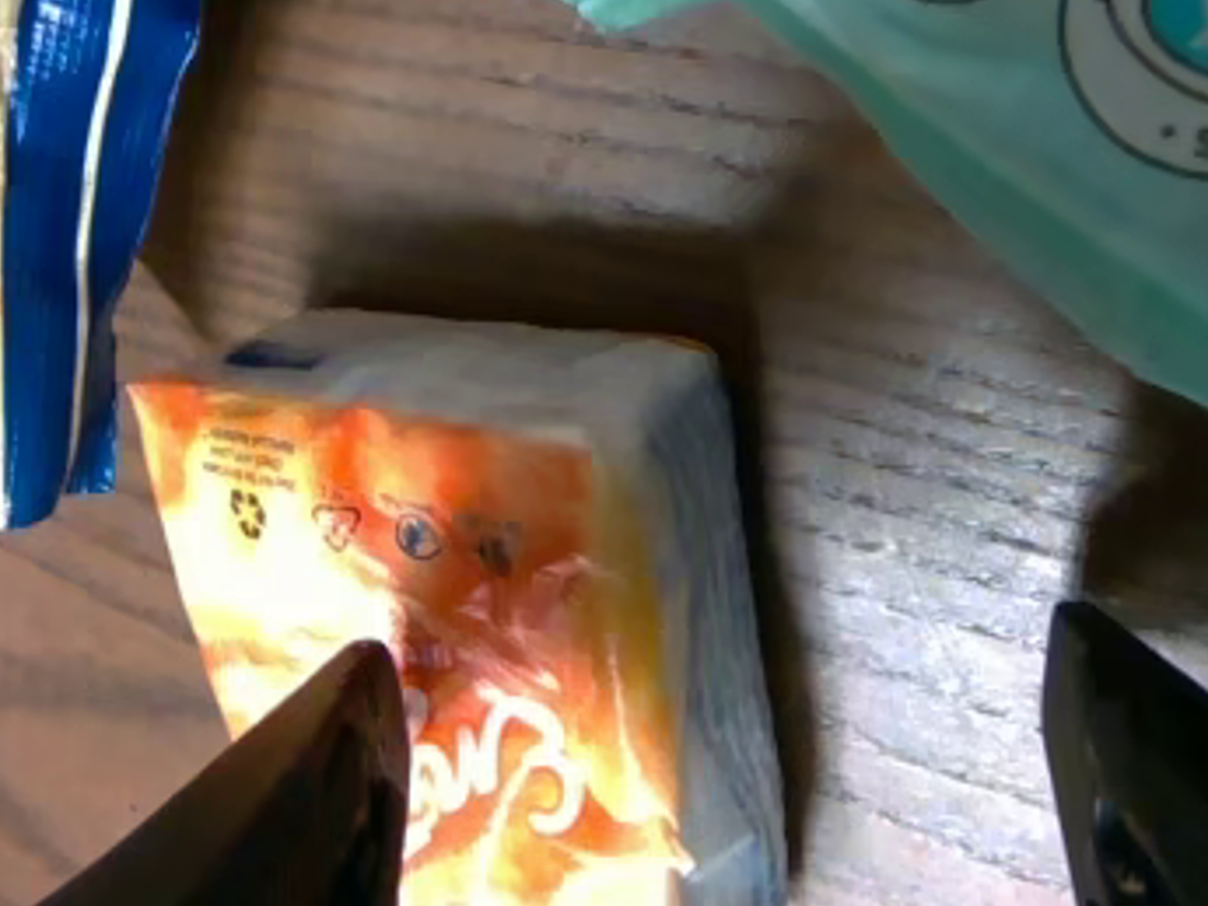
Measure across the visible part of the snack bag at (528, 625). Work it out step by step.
Physical size: about 5.1 cm
Endpoints: (210, 672), (747, 594)
Size in pixels = sqrt((747 - 210)^2 + (672 - 594)^2) = 543 px
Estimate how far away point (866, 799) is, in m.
0.117
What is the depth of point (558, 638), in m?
0.088
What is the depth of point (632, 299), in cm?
10.7
